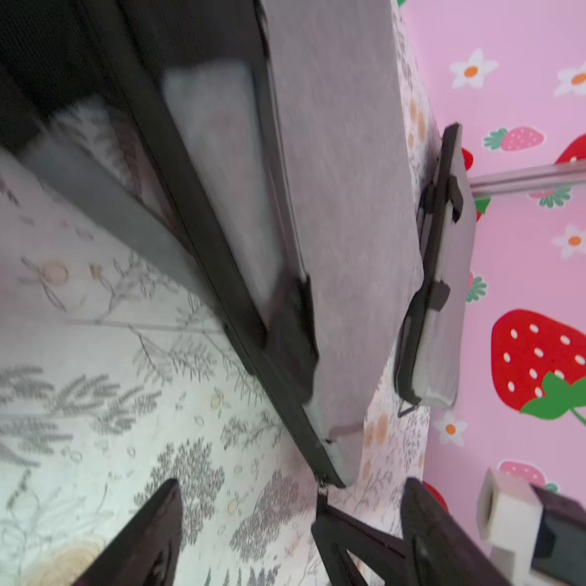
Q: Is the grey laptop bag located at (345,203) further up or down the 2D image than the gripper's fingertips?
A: up
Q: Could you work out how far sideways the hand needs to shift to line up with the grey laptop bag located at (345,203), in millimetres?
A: 35 millimetres to the right
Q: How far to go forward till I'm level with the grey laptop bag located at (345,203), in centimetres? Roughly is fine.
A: 17 centimetres
